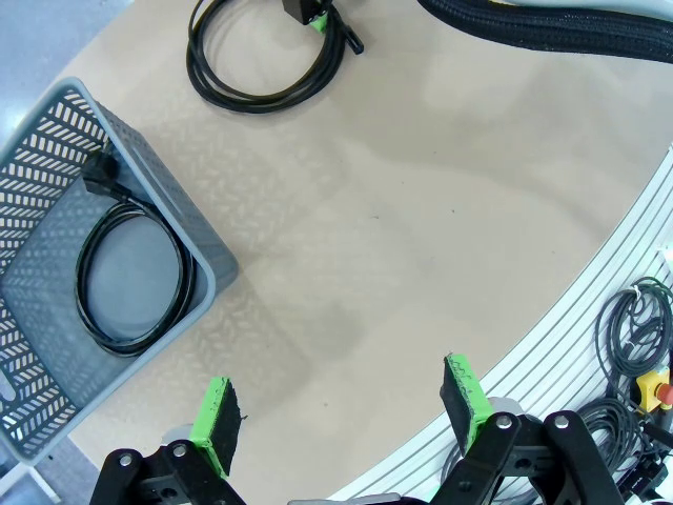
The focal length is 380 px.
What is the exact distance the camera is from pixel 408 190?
0.368 meters

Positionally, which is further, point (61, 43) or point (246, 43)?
point (61, 43)

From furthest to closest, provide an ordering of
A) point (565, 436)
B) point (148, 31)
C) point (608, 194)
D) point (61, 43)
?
point (61, 43), point (608, 194), point (148, 31), point (565, 436)

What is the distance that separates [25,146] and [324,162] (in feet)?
0.936

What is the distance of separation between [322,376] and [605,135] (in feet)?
1.462

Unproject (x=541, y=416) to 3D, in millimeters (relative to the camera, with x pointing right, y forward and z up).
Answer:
(356, 552, -275)

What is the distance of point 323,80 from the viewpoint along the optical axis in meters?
0.351

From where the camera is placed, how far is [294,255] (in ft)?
1.204

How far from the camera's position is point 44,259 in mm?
350

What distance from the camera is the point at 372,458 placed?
0.385 metres

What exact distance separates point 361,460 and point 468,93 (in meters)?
0.419

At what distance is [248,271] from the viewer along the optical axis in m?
0.366

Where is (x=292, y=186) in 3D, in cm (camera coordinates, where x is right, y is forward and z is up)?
(-4.2, 36.3, 6.8)

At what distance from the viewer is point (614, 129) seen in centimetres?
37.4

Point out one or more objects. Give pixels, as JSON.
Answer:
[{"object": "grey basket", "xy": [169, 189]}]

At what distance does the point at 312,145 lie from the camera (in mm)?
361

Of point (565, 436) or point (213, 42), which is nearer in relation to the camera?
point (565, 436)

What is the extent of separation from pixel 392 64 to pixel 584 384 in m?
0.607
